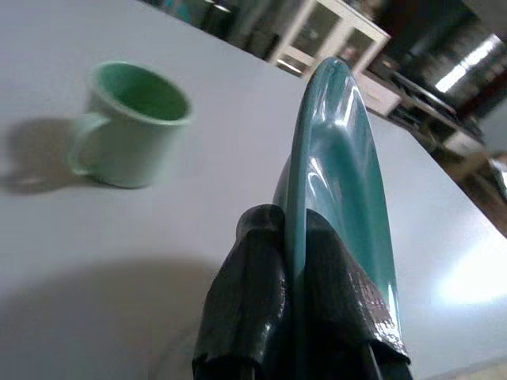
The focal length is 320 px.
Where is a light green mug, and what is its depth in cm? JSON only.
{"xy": [134, 125], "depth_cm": 23.6}
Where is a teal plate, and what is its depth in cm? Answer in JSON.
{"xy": [337, 157], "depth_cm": 20.0}
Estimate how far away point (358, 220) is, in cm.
22.5
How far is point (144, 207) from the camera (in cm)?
27.1
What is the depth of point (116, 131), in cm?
23.8
